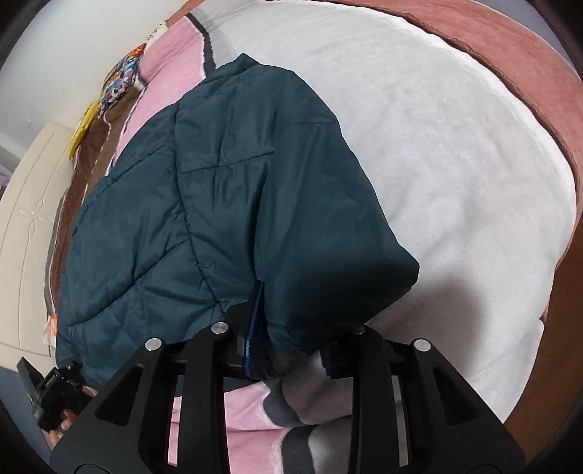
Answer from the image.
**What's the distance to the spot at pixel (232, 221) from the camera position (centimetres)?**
Roughly 11.8 cm from the viewpoint.

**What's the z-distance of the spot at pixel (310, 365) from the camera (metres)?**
That's 0.124 m.

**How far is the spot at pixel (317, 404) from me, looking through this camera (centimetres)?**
The spot at pixel (317, 404) sits about 11.7 cm away.

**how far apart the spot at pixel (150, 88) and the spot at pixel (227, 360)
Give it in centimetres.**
Around 95.4 cm.

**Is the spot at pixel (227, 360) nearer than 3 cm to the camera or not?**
no

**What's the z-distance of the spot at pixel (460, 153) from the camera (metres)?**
Close to 0.108 m.

